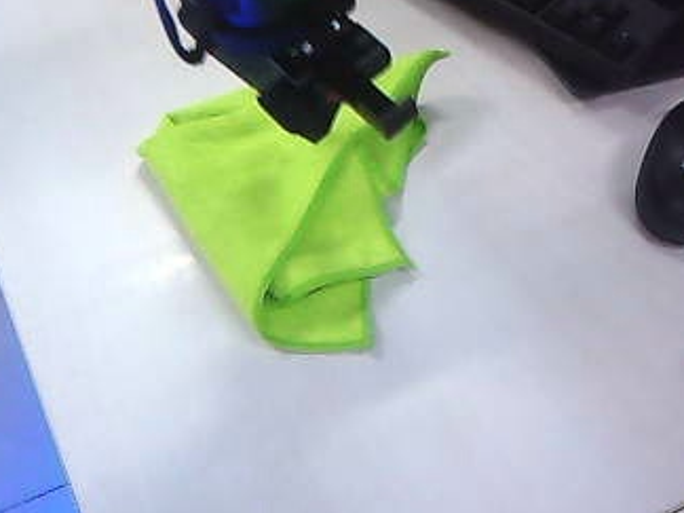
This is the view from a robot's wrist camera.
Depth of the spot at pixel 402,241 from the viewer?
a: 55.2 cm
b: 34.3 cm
a: 55.2 cm
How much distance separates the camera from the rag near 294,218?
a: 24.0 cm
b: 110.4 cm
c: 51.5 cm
c: 51.5 cm
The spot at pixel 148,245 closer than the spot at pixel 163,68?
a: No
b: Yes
b: Yes
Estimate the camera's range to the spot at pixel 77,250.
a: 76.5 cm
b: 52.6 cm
b: 52.6 cm
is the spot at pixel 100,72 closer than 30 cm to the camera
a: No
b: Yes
a: No
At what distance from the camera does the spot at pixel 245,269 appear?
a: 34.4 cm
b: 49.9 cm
b: 49.9 cm
